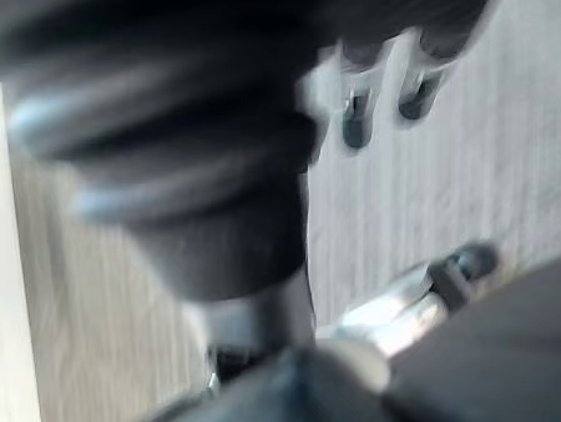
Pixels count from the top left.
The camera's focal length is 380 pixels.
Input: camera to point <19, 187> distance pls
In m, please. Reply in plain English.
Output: From where the picture was taken, point <19, 187> is about 1.250 metres away.
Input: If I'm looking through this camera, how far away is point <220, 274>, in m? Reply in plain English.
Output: Point <220, 274> has a depth from the camera of 0.089 metres.
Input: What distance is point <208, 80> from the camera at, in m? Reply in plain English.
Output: Point <208, 80> appears at a camera distance of 0.066 metres.
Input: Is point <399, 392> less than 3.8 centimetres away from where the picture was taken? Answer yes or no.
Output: No
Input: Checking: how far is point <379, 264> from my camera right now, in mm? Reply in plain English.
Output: The depth of point <379, 264> is 602 millimetres.
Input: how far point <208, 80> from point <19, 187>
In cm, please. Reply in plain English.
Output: Point <208, 80> and point <19, 187> sit about 145.2 centimetres from each other.
